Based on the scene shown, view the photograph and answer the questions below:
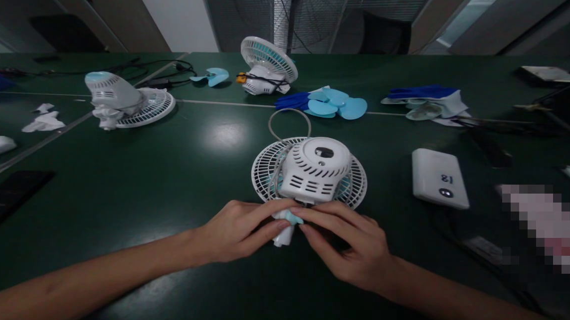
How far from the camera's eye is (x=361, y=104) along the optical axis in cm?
47.5

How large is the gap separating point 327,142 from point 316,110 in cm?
28.6

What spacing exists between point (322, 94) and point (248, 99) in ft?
0.809

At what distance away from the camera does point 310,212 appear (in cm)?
19.9

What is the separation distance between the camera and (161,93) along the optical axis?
1.400 feet

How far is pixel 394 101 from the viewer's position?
539mm

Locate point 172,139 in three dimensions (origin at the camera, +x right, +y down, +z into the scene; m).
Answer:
(-0.387, -0.093, 0.476)

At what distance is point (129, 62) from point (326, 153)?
1.134m

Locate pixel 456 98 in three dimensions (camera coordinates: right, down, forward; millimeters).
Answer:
(463, -225, 469)

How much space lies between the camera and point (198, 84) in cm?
54.8

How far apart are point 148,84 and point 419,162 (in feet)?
3.080

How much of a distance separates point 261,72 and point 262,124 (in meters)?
0.218

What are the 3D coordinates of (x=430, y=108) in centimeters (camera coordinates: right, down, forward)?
(40.3, -19.4, 47.7)

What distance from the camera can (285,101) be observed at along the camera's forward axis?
49.1 cm

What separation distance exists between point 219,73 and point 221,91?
5.40 inches

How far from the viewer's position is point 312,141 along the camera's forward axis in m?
0.209

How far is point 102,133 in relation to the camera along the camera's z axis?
1.250ft

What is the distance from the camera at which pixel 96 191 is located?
0.462 m
